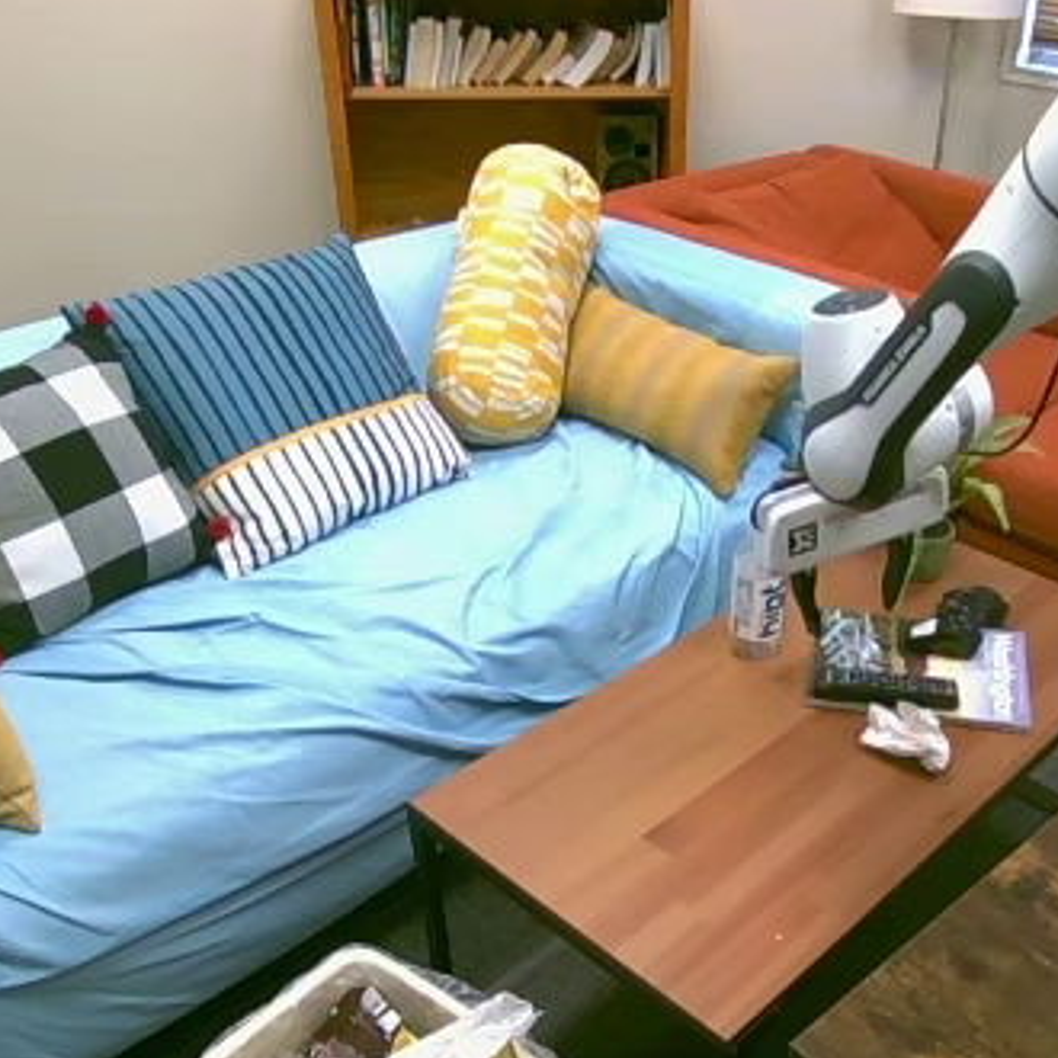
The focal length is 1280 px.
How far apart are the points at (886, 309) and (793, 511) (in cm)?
20.1
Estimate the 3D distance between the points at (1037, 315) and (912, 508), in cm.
36.0
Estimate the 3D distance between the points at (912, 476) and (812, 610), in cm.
26.2
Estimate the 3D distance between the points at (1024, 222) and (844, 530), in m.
0.408
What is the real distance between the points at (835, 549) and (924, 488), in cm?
10.6
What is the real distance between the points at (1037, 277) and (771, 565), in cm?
41.1
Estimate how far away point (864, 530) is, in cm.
123.2
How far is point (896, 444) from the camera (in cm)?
98.4
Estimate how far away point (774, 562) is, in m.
1.209
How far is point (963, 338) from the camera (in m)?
0.900
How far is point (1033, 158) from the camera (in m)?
0.835
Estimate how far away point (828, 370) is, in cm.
110.2
